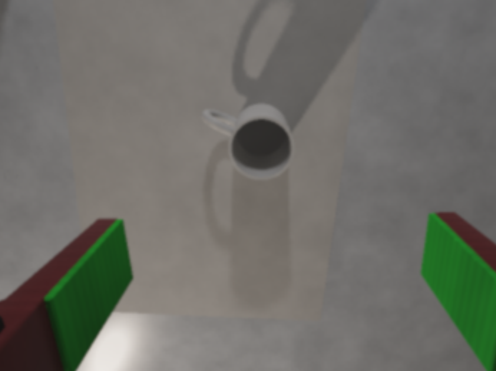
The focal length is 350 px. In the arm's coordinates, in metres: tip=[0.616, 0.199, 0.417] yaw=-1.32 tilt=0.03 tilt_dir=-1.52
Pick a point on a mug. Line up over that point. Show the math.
Mug: at (255, 139)
Going straight down, the gripper lands at: (263, 102)
Error right in the image ≈ -0.010 m
Error up in the image ≈ -0.044 m
Image right, in the arm's axes = (cos(yaw), sin(yaw)) = (cos(-1.32), sin(-1.32)) = (0.248, -0.969)
Image up, in the arm's axes = (-sin(yaw), cos(yaw)) = (0.969, 0.248)
Move = error right · image right + error up · image up = -0.010 · (0.248, -0.969) + (-0.044) · (0.969, 0.248) = (-0.045, -0.001) m
Goal = tip + move = (0.616, 0.199) + (-0.045, -0.001) = (0.571, 0.198) m
Length of the move = √((-0.045)² + (-0.001)²) = 0.045 m
Lined up already (within 0.02 m)? 0.045 ≥ 0.02, so no
